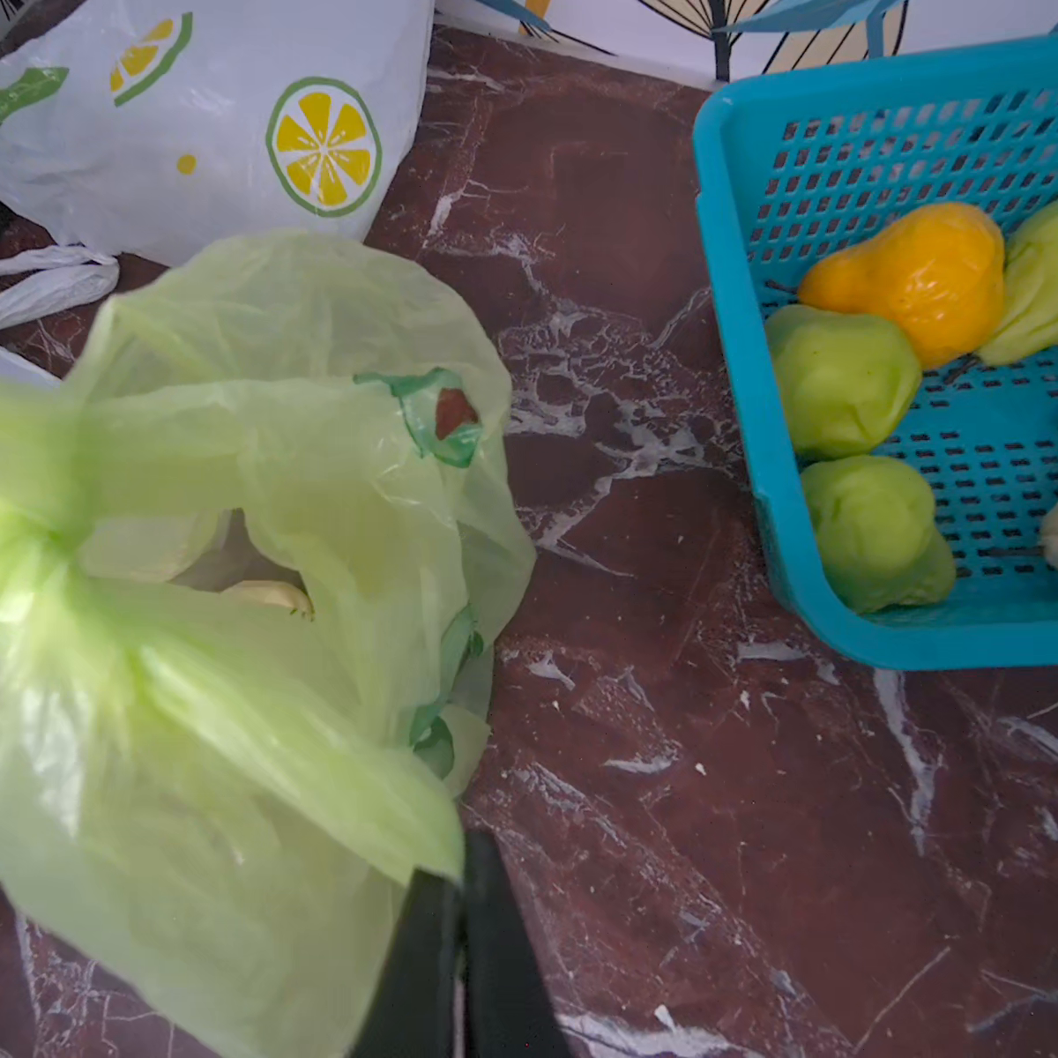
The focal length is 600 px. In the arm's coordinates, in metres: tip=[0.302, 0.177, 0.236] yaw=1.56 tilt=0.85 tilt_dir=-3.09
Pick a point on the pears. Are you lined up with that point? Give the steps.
Pears: pixel (840, 380)
Spot straight below the gripper: (489, 805)
Gap right in the image ≈ 0.169 m
Gap up in the image ≈ 0.175 m
Image right, in the arm's axes = (cos(yaw), sin(yaw)) = (cos(1.56), sin(1.56)) = (0.011, 1.000)
Image up, in the arm's axes = (-sin(yaw), cos(yaw)) = (-1.000, 0.011)
Move = gap right × image right + gap up × image up = 0.169 × (0.011, 1.000) + 0.175 × (-1.000, 0.011) = (-0.173, 0.171) m
Goal = tip + move = (0.302, 0.177) + (-0.173, 0.171) = (0.129, 0.348) m
Distance to move = √((-0.173)² + 0.171²) = 0.243 m
Lined up (within 0.02 m)? 0.243 ≥ 0.02, so no
